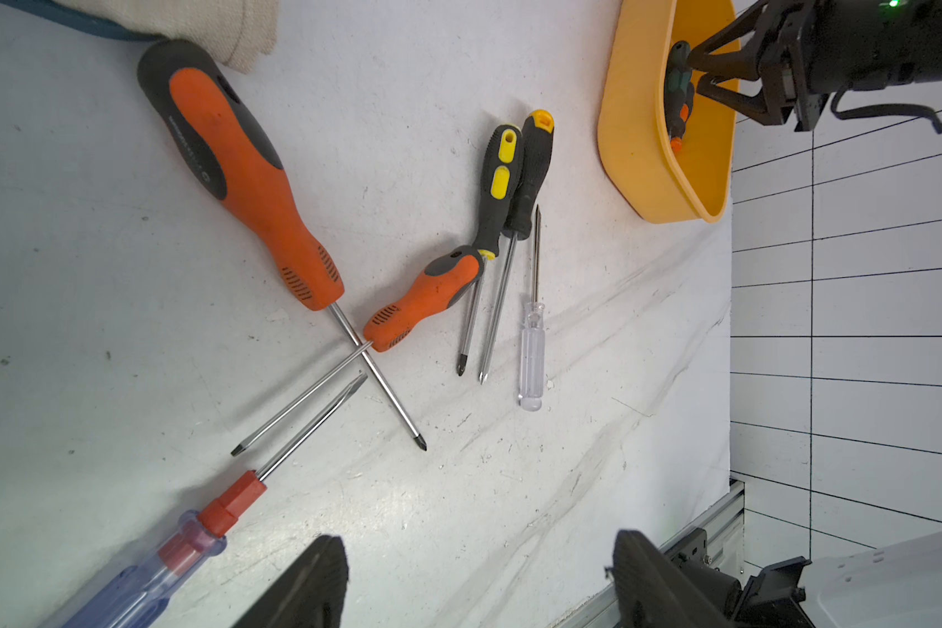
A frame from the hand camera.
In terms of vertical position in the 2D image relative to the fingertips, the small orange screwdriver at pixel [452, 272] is further up.
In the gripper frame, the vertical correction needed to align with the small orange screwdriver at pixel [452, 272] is 2.2 cm up.
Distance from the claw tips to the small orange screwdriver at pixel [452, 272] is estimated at 14.3 cm.
